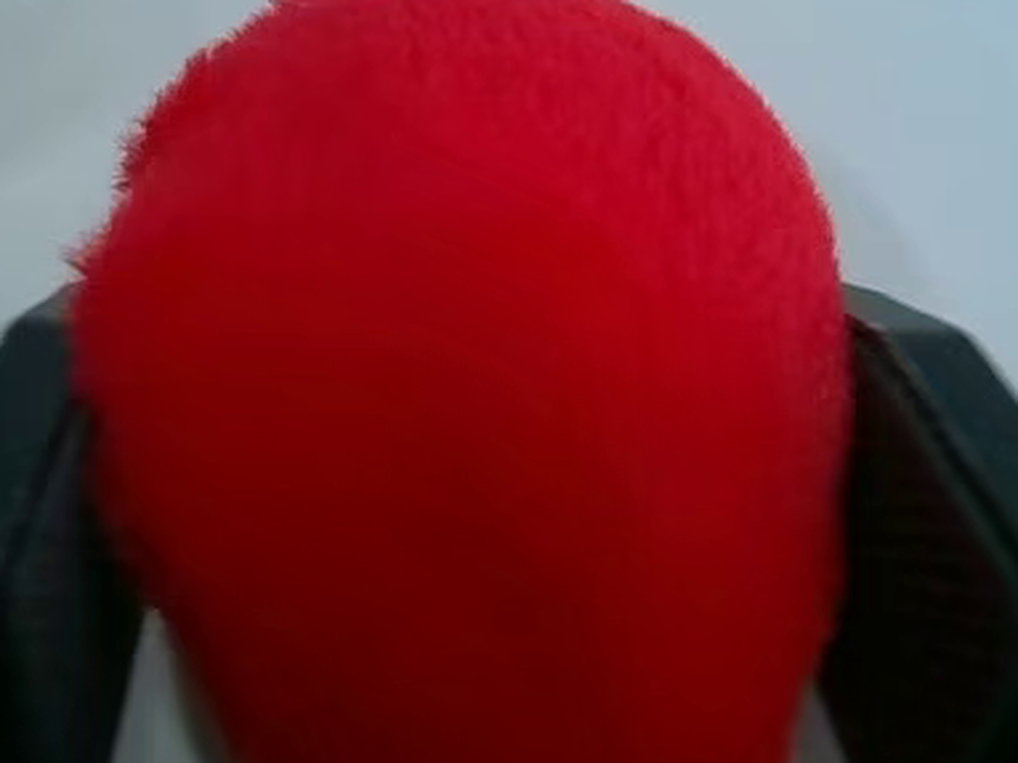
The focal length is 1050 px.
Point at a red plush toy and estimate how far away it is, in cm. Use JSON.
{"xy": [461, 344], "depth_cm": 6.0}
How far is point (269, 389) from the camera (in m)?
0.06
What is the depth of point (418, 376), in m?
0.06
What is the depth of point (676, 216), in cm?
6.5
